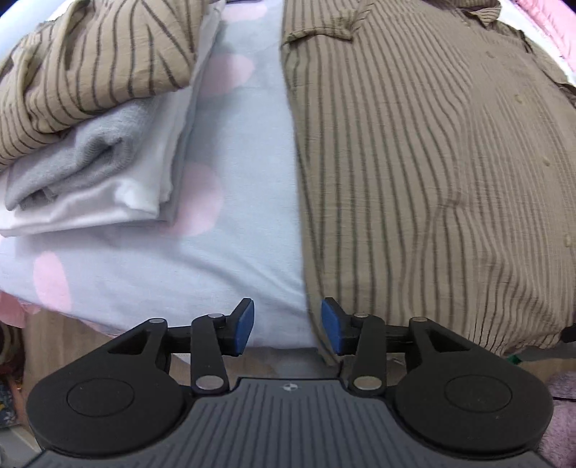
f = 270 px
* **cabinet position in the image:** No cabinet visible.
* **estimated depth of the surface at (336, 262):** 17.9 centimeters.
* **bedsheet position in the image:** (245, 187)
